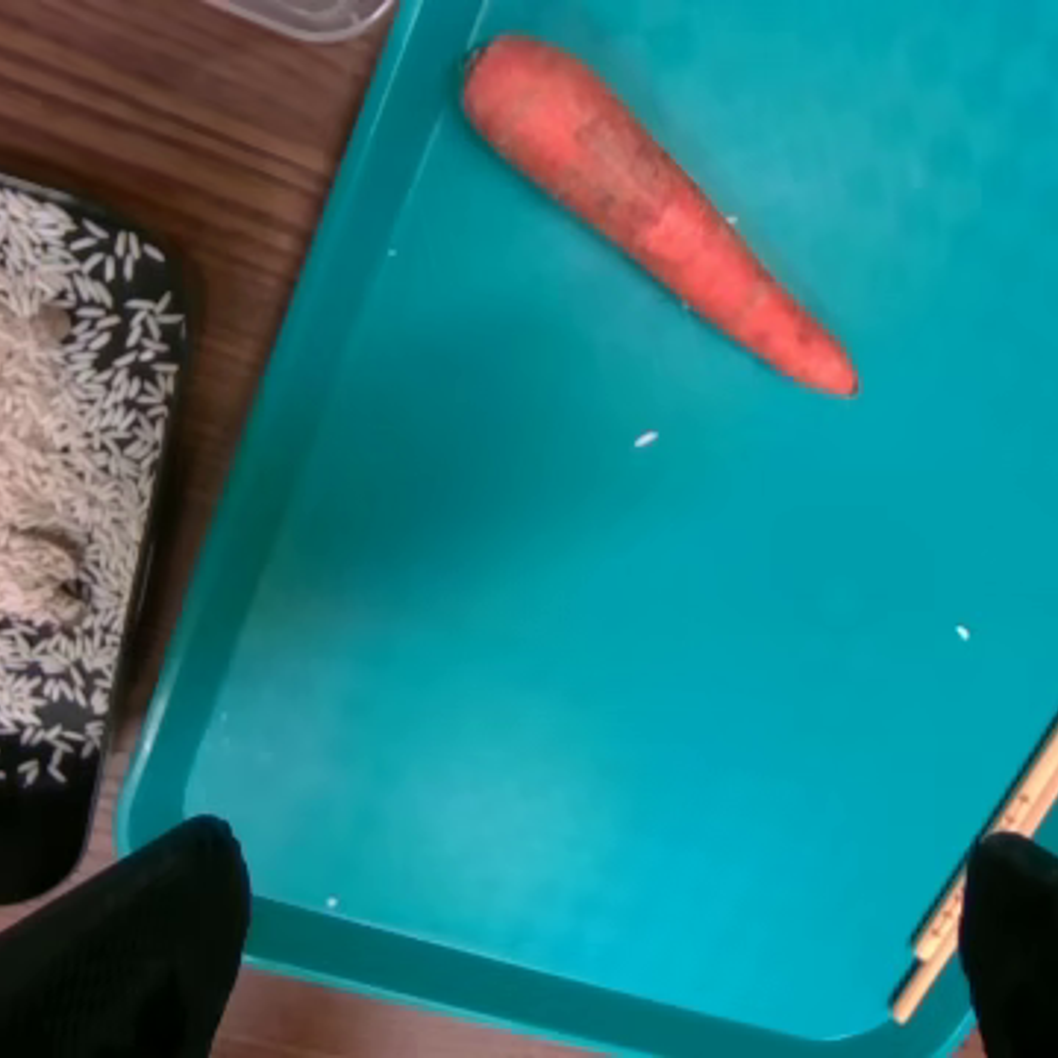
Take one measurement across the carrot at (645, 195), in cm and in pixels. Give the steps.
Real size ≈ 12.5 cm
Opposite edges: (477, 55), (854, 370)
Apparent size = √((854 − 477)² + (370 − 55)²) = 491 px
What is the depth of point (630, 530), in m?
0.28
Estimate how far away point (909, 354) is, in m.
0.28
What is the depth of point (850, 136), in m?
0.25
